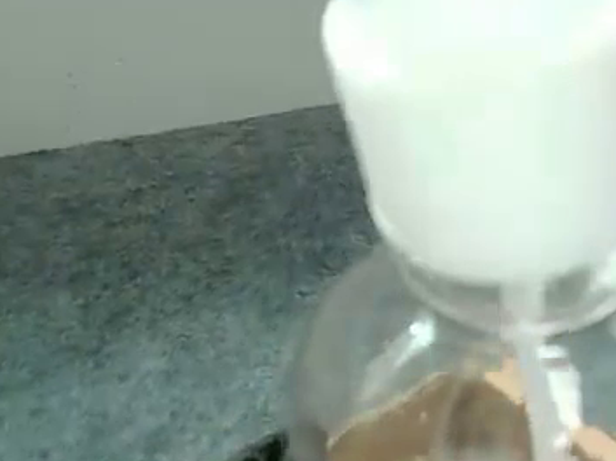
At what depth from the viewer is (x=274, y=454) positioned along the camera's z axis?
11.3 centimetres

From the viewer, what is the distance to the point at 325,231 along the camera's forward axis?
0.775 feet

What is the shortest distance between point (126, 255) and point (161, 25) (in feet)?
0.271

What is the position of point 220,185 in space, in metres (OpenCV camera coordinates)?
(-0.028, -0.014, 0.257)

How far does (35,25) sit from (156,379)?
0.128 m

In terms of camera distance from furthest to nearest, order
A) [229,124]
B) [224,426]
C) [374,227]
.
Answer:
[229,124] > [374,227] > [224,426]

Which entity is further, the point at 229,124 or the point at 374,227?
the point at 229,124

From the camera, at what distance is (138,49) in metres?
0.272

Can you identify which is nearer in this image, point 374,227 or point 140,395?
point 140,395

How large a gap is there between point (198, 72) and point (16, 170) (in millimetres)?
67

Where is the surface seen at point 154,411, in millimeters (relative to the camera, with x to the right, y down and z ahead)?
(-36, 42, 185)

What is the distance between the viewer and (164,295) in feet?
0.711

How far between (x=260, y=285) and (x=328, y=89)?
0.345ft

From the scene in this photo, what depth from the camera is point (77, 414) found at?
7.33 inches

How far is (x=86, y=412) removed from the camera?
0.187m

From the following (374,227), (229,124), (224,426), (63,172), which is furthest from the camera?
(229,124)

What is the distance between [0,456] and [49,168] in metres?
0.116

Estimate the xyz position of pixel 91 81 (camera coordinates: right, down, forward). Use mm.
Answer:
(-71, -49, 275)

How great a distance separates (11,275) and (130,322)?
4.0 cm

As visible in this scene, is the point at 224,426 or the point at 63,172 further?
the point at 63,172

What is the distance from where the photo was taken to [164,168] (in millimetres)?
267

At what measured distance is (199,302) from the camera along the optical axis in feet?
0.703

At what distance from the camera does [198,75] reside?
0.925 feet
